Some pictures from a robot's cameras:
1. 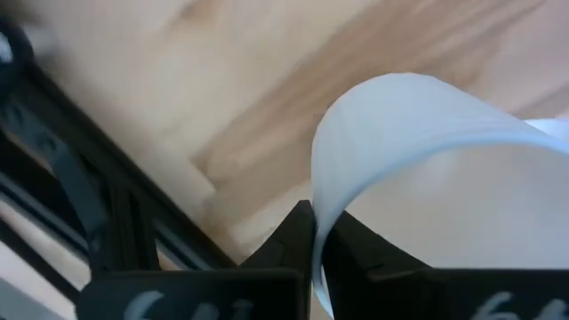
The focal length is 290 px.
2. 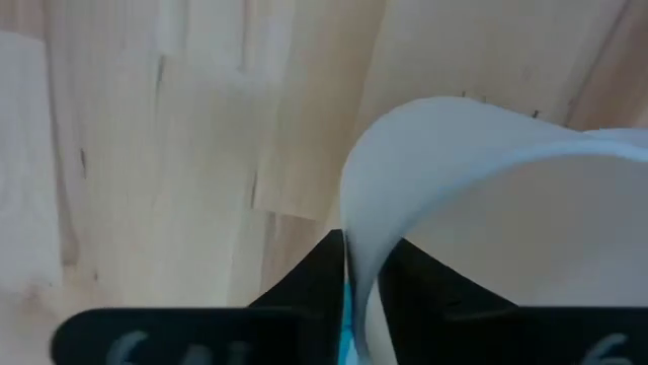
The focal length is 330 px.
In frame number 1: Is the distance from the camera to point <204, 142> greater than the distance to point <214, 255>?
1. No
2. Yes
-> 1.
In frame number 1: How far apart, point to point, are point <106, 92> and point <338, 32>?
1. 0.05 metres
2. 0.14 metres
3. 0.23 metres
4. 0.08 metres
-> 2.
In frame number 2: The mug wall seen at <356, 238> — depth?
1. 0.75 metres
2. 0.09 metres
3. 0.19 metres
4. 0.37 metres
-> 2.
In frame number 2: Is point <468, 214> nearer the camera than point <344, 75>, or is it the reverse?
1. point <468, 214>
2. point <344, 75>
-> 2.
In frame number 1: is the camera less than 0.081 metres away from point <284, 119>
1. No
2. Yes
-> 1.
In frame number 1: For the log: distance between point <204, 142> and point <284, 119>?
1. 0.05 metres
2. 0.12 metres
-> 1.
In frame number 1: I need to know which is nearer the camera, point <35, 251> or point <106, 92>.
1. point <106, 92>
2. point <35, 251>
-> 1.
